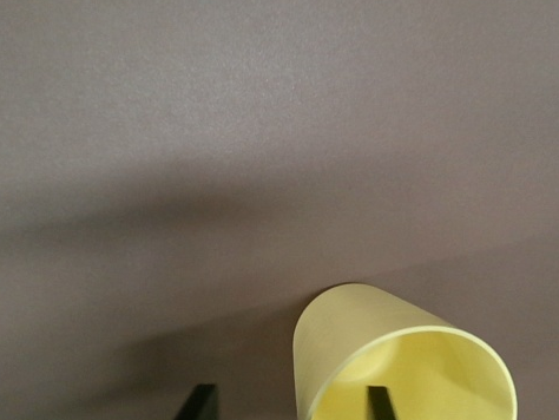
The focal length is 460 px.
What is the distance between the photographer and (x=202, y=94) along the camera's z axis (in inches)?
7.86

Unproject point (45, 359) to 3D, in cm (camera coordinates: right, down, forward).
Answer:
(-10.3, 6.6, 20.6)

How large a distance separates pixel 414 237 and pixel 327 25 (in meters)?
0.106

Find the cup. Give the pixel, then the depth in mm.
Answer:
(412, 385), 205 mm

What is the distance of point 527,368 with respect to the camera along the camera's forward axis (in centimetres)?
24.2

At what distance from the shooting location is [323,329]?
0.173m

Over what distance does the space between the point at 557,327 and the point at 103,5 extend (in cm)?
27.4

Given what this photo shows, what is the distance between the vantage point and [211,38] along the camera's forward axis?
0.197m

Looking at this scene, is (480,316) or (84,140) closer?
(84,140)

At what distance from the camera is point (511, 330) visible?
23.7 centimetres

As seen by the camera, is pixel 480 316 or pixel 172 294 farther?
pixel 480 316

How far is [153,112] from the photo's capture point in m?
0.198

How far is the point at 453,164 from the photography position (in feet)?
0.718

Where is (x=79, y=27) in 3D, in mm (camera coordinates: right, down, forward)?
(-78, -71, 190)

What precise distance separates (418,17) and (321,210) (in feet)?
0.323

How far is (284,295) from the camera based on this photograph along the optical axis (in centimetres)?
21.7

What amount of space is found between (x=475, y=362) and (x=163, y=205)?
0.143 metres
